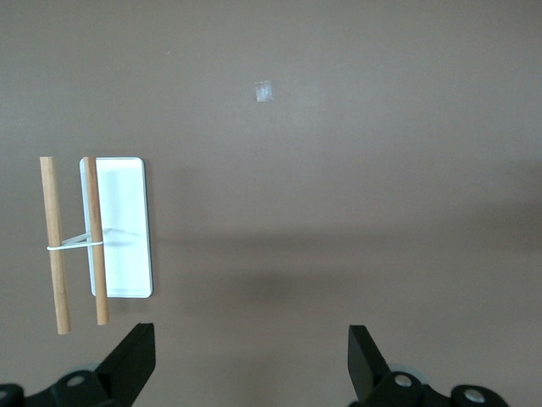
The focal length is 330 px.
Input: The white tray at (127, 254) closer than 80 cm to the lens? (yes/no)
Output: yes
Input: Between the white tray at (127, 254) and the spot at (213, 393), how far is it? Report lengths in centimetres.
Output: 29.2
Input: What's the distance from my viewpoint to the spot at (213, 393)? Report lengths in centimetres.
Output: 58.5
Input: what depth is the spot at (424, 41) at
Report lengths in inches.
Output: 19.5
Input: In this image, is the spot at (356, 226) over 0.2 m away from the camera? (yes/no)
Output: yes
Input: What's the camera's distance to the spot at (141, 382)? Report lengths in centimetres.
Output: 13.5
